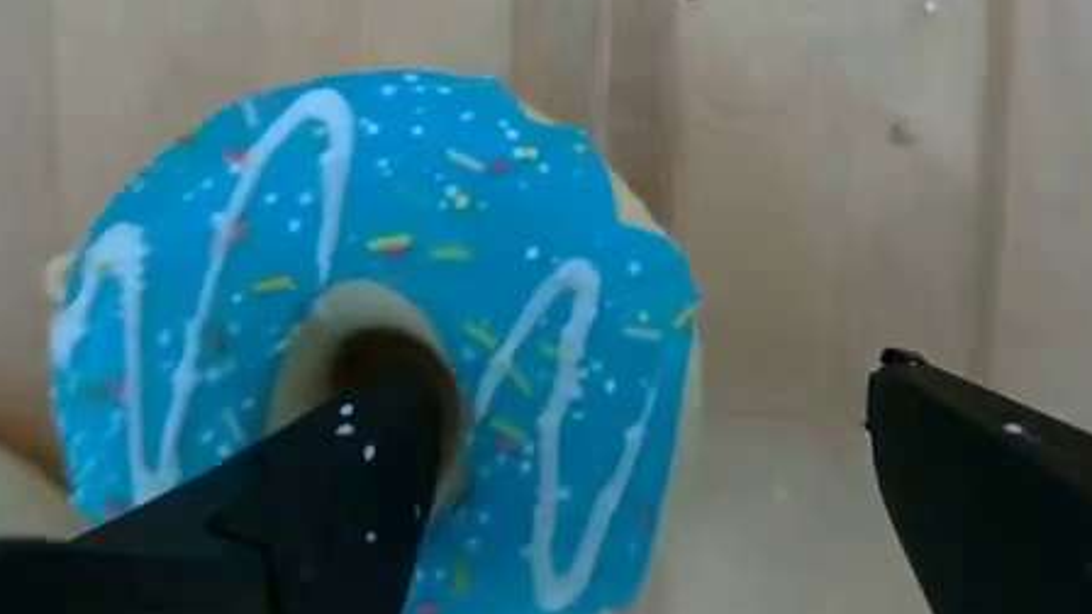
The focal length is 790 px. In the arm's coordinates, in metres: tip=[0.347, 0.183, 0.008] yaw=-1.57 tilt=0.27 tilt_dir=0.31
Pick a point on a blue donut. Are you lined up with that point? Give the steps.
Blue donut: pixel (386, 179)
Spot straight below the gripper: (652, 378)
Gap right in the picture ≈ -0.031 m
Gap up in the picture ≈ 0.028 m
Picture right, in the arm's axes = (cos(yaw), sin(yaw)) = (cos(-1.57), sin(-1.57)) = (0.001, -1.000)
Picture up, in the arm's axes = (-sin(yaw), cos(yaw)) = (1.000, 0.001)
Move = gap right × picture right + gap up × picture up = -0.031 × (0.001, -1.000) + 0.028 × (1.000, 0.001) = (0.028, 0.031) m
Goal = tip + move = (0.347, 0.183) + (0.028, 0.031) = (0.375, 0.214) m
Length of the move = √(0.028² + 0.031²) = 0.042 m
Lined up (within 0.02 m)? 0.042 ≥ 0.02, so no
